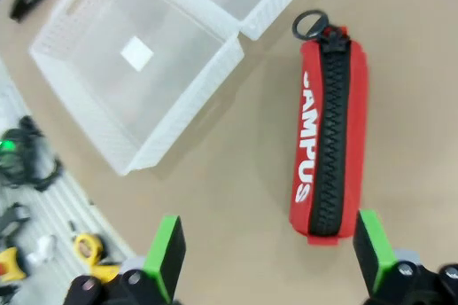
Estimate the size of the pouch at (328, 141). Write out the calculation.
Real size: about 22.0 cm
Endpoints: (327, 244), (330, 23)
Apparent size = sqrt((330 - 327)^2 + (244 - 23)^2) = 221 px
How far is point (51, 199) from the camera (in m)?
0.613
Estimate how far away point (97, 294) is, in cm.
8.3
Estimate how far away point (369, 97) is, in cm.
37.0
